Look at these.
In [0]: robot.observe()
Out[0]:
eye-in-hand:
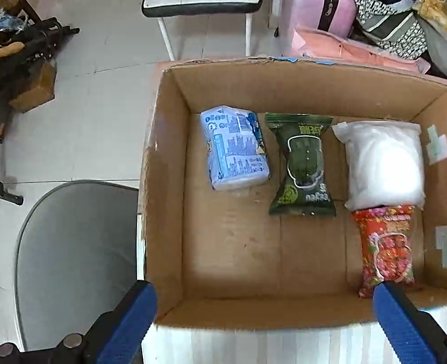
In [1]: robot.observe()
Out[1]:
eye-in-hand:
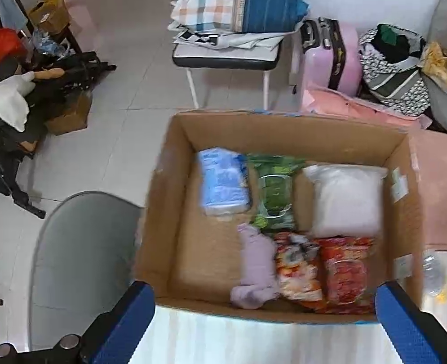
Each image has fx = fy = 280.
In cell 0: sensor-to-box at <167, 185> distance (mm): 275
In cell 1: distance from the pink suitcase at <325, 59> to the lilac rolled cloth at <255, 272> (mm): 790
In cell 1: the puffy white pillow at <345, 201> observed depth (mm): 321
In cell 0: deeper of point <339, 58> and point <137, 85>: point <137, 85>
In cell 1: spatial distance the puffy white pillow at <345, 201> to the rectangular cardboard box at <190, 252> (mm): 222
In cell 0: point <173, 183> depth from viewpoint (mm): 289
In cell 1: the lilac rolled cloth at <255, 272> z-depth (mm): 323
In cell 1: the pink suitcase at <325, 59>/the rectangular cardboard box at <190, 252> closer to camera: rectangular cardboard box
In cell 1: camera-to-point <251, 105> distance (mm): 1330
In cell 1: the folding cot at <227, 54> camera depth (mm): 936
